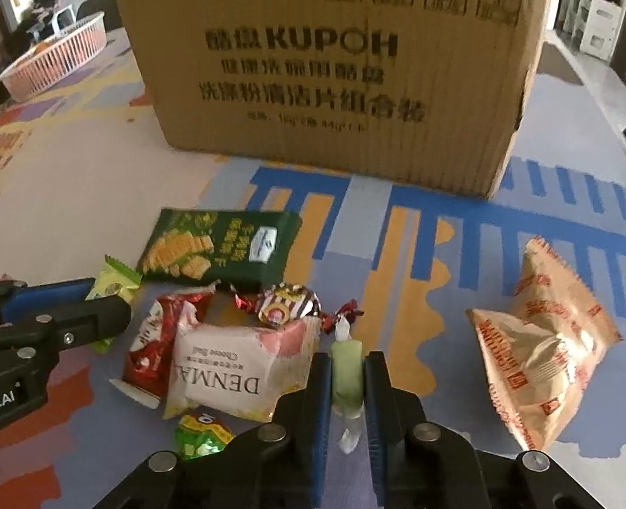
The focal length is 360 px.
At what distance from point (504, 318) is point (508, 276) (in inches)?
2.47

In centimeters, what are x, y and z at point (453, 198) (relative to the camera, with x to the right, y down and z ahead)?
(8.1, -3.3, 19.6)

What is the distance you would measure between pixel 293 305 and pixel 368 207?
0.262 feet

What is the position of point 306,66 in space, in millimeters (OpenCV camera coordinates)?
(-5, -93, 161)

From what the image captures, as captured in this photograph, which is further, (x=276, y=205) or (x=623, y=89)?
(x=623, y=89)

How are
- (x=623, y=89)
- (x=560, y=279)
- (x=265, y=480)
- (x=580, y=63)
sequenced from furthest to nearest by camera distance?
1. (x=580, y=63)
2. (x=623, y=89)
3. (x=560, y=279)
4. (x=265, y=480)

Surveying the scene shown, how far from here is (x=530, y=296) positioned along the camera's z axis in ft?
0.389

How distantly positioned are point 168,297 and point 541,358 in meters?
0.153

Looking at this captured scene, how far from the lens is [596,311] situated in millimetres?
123

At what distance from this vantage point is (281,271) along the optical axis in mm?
176

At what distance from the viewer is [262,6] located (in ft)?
0.457

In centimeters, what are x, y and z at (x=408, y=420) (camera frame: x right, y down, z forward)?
(2.3, 4.1, 8.0)

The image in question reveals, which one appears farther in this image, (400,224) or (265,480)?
(400,224)

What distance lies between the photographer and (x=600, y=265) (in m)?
0.156

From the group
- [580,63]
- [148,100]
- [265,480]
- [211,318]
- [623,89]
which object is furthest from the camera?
[580,63]

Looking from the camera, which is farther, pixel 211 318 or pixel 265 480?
pixel 211 318

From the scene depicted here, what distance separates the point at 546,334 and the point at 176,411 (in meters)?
0.138

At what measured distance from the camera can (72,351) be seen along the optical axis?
16.2 cm

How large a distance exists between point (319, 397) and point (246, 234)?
0.107m

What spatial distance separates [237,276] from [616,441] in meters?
0.195

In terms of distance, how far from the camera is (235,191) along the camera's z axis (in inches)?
8.58

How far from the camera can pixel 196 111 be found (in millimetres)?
213

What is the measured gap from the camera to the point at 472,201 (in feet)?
0.635
